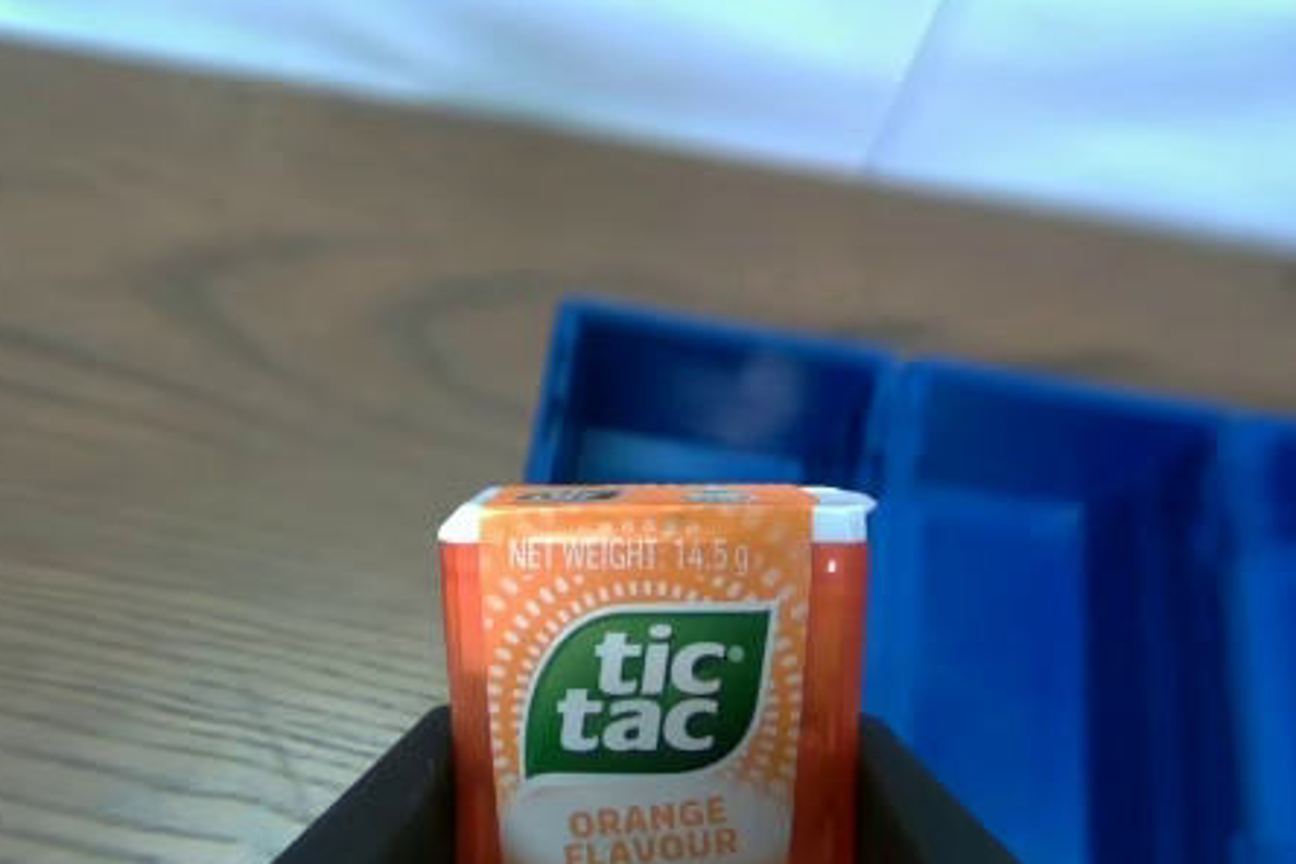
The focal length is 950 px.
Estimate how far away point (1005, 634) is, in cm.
32.2
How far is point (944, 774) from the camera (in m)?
0.303
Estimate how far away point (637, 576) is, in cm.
7.2
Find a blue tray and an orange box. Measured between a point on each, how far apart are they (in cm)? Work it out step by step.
Blue tray: at (1224, 669), depth ≈ 24.8 cm
Orange box: at (652, 605), depth ≈ 7.2 cm
Offset in the image plane ≈ 16.2 cm
Depth offset = 24.8 - 7.2 = 17.6 cm
Distance = √(offset in the image plane² + depth offset²) = √(16.2² + 17.6²) = 23.9 cm
